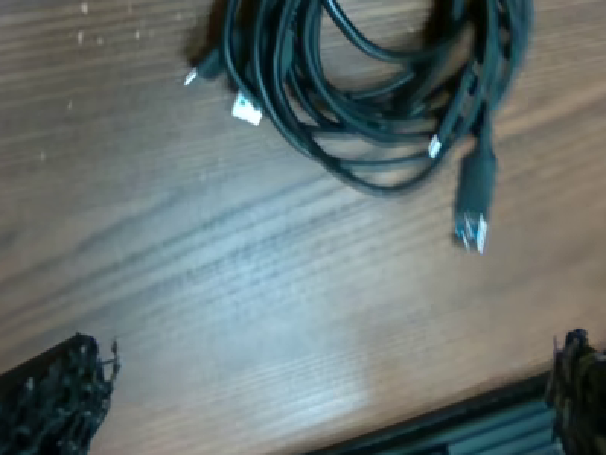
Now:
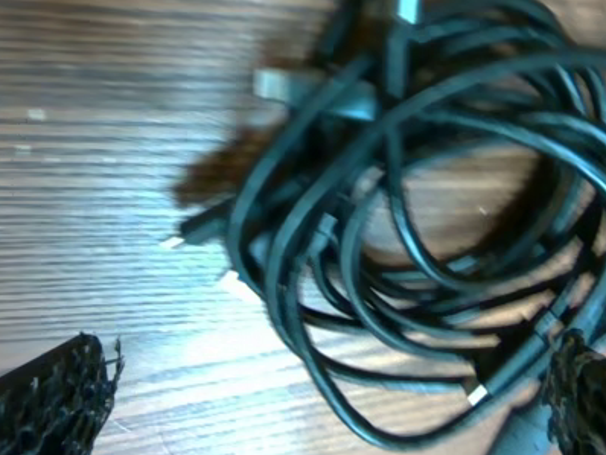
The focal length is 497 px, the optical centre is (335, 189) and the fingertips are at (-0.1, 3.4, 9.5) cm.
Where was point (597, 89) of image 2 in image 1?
out of view
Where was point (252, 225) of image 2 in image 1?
[239, 51]
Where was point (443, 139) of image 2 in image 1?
out of view
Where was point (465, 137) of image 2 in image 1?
out of view
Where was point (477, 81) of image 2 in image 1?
out of view
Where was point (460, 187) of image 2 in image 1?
[388, 13]
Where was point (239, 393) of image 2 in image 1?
[274, 232]
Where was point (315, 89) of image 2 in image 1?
out of view
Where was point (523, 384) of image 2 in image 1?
[464, 137]
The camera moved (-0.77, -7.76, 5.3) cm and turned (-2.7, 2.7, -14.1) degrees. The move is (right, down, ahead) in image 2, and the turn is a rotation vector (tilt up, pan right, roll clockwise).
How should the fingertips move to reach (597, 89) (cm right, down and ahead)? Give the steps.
Match in image 1: out of view, so can't triangulate
Estimated depth ≈ 12.6 cm
Right of the camera = (x − centre x) × depth / focal length = (597 − 335) × 12.6 / 497 = 6.6 cm
Down from the camera = (y − centre y) × depth / focal length = (89 − 189) × 12.6 / 497 = -2.5 cm
Offset = (right, down, depth) − fingertips = (6.6, -2.5, 12.6) − (-0.1, 3.4, 9.5) = (6.7, -5.9, 3.1) cm
Between the fingers? no
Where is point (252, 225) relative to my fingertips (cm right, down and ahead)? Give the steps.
Match in image 1: (239, 51)
Lens distortion: small
Corrected for the turn = (239, 51) rotated by (2.7, -2.7, 14.1) degrees = (254, 2)
Shift in y = 2 − 225 = -223 px
Pixels from centre = 2 − 189 = -187 px
Depth = (focal length × move down − pixels from centre × move ahead) / shift = (497 × (-7.76) − (-187) × 5.3) / (-223) = (-3856.72 − (-991.1)) / (-223) = -2865.62 / (-223) = 12.9 cm
Right of the camera = (x − centre x) × depth / focal length = (252 − 335) × 12.9 / 497 = -2.2 cm
Down from the camera = (y − centre y) × depth / focal length = (225 − 189) × 12.9 / 497 = 0.9 cm
Offset = (right, down, depth) − fingertips = (-2.2, 0.9, 12.9) − (-0.1, 3.4, 9.5) = (-2.1, -2.5, 3.4) cm
Between the fingers? no
